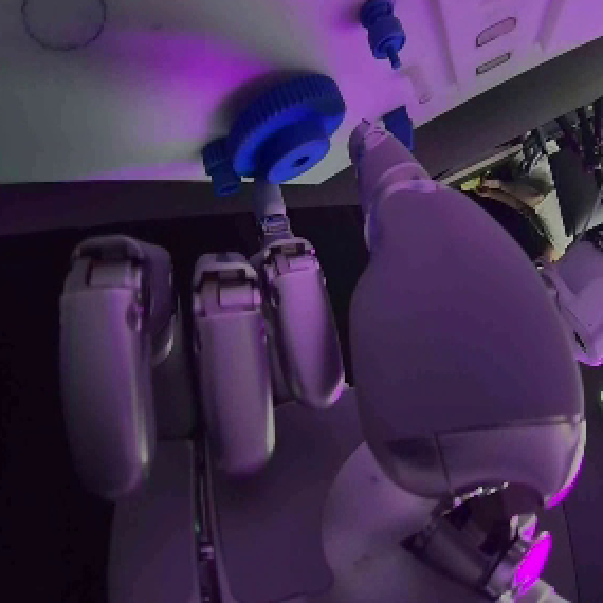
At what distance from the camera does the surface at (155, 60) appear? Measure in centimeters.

7.3 centimeters

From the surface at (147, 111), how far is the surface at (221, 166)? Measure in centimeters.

5.1 centimeters

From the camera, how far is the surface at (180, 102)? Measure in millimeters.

99 millimeters

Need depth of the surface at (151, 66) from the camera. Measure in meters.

0.075 meters

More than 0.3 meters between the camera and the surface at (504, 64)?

No

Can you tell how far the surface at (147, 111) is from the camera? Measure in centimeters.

9.5 centimeters

